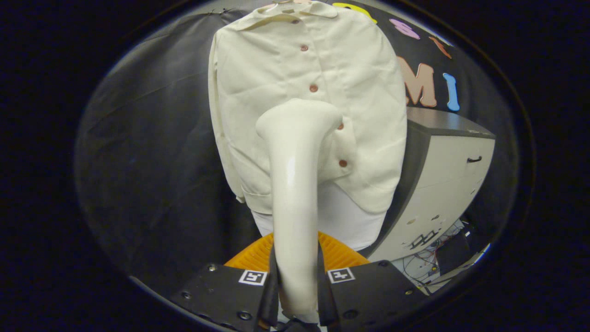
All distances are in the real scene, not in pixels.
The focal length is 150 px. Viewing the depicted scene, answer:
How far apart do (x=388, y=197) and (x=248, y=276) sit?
0.986ft

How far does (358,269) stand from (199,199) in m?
0.473

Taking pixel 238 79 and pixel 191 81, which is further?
pixel 191 81

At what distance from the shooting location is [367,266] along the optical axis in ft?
0.215

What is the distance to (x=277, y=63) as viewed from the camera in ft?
0.650

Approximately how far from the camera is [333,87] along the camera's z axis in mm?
208

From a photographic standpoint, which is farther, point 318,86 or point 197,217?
point 197,217

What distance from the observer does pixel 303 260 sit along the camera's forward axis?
92 millimetres

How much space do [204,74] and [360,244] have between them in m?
0.770

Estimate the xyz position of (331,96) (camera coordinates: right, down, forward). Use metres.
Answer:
(0.053, -0.144, 0.216)

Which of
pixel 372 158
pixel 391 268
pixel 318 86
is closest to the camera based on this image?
pixel 391 268

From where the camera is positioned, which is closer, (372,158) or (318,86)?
(318,86)

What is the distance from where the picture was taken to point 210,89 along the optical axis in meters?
0.237

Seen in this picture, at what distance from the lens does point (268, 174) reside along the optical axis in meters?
0.308

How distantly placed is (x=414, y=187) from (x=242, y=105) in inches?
16.04

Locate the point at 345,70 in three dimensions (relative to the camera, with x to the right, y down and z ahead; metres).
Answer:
(0.080, -0.197, 0.189)

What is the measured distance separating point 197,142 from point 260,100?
27.5cm

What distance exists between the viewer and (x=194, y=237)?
364mm

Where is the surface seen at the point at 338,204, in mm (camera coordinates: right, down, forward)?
(85, 80, 307)

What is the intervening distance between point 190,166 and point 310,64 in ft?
1.392

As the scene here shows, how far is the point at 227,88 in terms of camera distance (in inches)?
8.82

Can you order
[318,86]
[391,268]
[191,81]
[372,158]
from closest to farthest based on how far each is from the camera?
[391,268] → [318,86] → [372,158] → [191,81]

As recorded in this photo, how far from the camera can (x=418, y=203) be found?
11.72 inches
